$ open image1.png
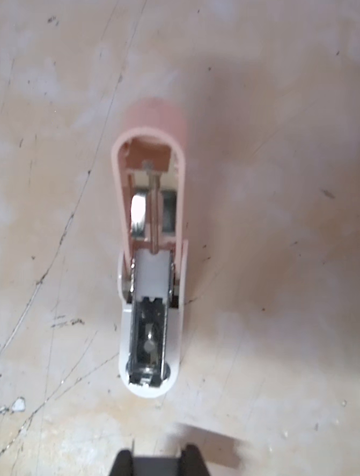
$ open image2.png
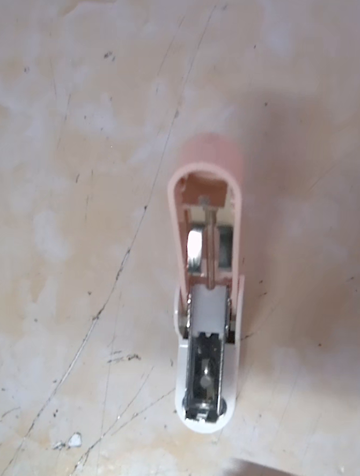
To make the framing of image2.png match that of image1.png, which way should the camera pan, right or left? Right
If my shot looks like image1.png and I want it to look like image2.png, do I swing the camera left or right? Left
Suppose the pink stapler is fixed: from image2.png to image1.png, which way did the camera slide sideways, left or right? Right
